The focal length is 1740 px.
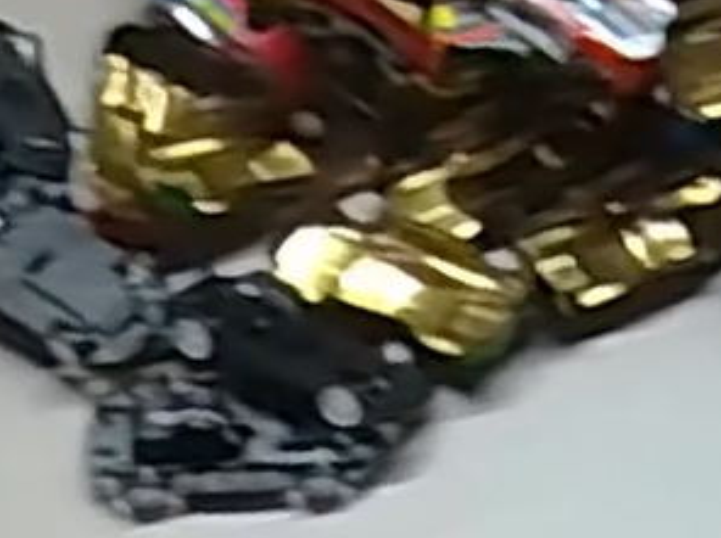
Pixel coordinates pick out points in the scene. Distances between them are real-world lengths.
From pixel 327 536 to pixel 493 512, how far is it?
37 millimetres

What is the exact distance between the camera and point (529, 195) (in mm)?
421

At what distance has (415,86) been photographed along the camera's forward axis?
0.440 metres

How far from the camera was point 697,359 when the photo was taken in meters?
0.414

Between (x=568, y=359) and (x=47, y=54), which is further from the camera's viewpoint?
(x=47, y=54)

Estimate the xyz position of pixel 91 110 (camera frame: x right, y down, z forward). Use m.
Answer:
(-0.069, -0.041, 0.449)

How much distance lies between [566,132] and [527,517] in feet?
0.358

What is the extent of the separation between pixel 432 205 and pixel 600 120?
0.048 metres

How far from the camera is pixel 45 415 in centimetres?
40.5

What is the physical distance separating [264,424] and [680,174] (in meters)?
0.125

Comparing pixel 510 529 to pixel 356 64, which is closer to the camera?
pixel 510 529

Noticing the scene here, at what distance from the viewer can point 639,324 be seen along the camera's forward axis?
41.9 cm

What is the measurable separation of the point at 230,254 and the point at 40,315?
0.047 metres

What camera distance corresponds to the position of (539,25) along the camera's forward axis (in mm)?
415

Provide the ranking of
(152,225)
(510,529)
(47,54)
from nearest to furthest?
(510,529)
(152,225)
(47,54)

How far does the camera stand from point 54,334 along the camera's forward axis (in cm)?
40.5

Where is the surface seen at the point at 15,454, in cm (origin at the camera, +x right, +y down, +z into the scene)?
(-7.8, 4.2, 40.0)

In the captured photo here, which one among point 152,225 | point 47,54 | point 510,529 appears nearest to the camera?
point 510,529

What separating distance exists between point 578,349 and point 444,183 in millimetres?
58

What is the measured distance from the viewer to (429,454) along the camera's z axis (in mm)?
398

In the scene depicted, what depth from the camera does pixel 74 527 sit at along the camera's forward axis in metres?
0.392

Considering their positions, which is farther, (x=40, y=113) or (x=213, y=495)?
(x=40, y=113)

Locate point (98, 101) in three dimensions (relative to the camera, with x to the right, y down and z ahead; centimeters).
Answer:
(-6.7, -4.3, 45.0)
